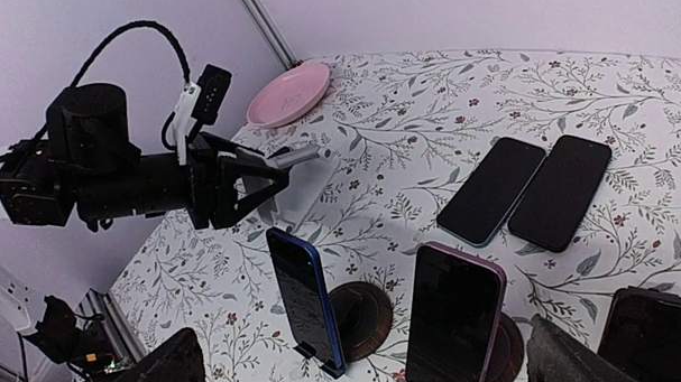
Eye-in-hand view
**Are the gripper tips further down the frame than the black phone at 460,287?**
Yes.

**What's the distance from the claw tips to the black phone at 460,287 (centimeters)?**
16.7 centimeters.

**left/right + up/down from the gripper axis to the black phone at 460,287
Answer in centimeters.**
6.7 centimeters to the right, 9.6 centimeters down.

